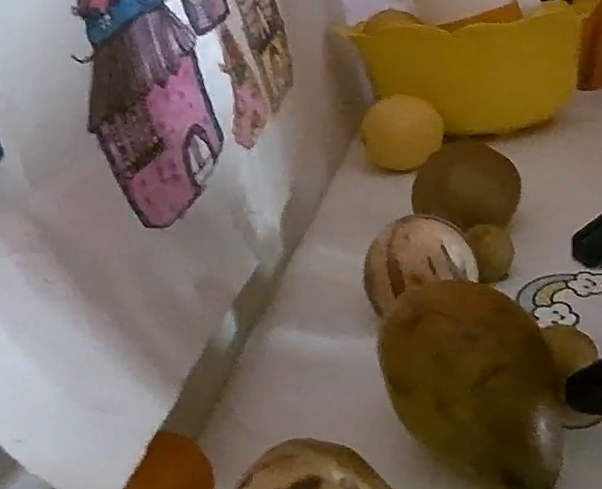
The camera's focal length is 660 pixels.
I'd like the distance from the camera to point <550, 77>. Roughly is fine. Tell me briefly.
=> Point <550, 77> sits about 483 mm away.
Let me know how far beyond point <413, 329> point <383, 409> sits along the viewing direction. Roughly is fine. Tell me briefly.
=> My estimate is 41 mm.
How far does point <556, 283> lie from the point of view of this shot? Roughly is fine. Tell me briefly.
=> Around 293 mm.
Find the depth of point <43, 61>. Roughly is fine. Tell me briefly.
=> Looks like 176 mm.
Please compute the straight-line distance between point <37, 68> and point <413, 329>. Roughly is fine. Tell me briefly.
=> 134 mm or so.
